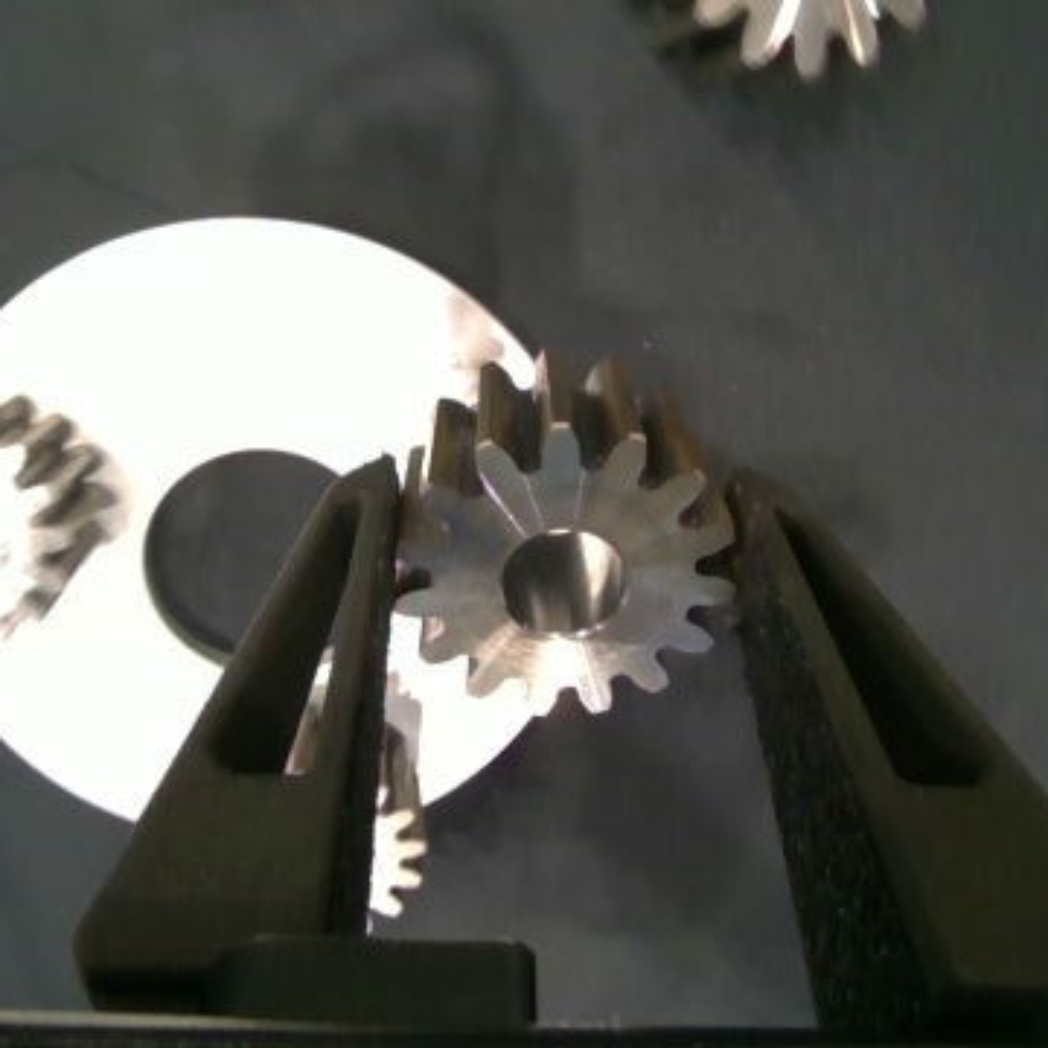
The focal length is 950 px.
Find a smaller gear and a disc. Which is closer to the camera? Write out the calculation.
Smaller gear: pixel (563, 569), depth ≈ 11.4 cm
Disc: pixel (88, 347), depth ≈ 17.6 cm
Compare the depths: 11.4 < 17.6
Answer: smaller gear
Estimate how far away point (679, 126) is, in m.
0.182
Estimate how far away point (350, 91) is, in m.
0.173
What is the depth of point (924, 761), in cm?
8.4
